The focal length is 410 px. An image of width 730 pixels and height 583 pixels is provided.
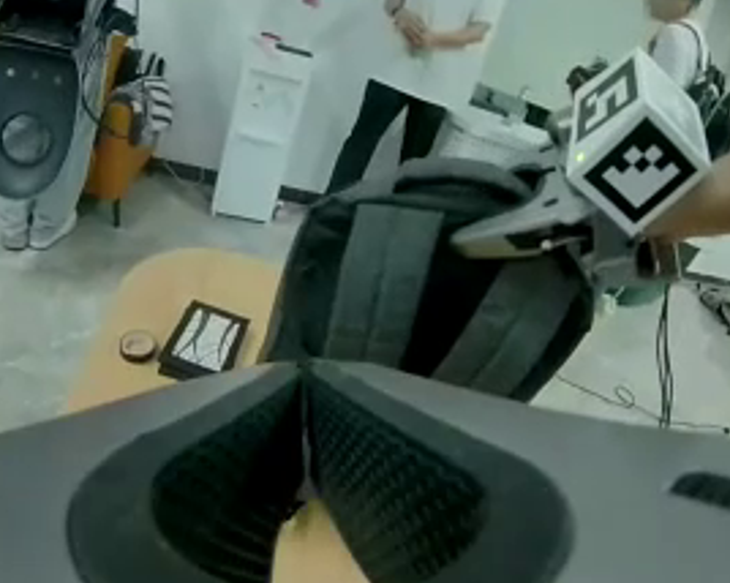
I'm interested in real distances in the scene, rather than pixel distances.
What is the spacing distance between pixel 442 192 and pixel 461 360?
0.138 metres

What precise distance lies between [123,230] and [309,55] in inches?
41.31

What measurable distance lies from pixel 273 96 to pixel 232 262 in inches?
39.60

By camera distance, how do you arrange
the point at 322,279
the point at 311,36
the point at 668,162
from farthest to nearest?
the point at 311,36 > the point at 322,279 > the point at 668,162

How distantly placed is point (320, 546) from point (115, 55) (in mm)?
1846

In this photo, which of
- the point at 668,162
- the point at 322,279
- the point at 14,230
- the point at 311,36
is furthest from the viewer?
the point at 311,36

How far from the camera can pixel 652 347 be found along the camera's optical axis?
2.233 meters

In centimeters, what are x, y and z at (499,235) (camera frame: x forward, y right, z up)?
(29.1, 9.7, 3.7)

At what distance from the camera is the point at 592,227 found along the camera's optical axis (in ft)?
0.843

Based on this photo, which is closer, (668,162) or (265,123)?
(668,162)

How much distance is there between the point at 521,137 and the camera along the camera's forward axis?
184.4 centimetres

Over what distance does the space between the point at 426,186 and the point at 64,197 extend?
130.2cm

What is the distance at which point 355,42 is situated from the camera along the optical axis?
1.744 meters

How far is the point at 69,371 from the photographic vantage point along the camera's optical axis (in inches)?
36.63

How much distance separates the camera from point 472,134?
1.712 meters

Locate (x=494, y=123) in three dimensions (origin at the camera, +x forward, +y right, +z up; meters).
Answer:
(1.904, 0.666, 0.801)

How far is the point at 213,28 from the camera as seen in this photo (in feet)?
5.048

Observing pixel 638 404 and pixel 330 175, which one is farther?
pixel 330 175

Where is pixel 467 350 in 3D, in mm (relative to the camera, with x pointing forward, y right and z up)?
(341, 82, -48)

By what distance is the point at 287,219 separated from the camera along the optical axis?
200.8cm

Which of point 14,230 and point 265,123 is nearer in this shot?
point 14,230

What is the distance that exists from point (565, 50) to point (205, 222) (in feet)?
7.382

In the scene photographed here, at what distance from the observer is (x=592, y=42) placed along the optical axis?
2087 mm
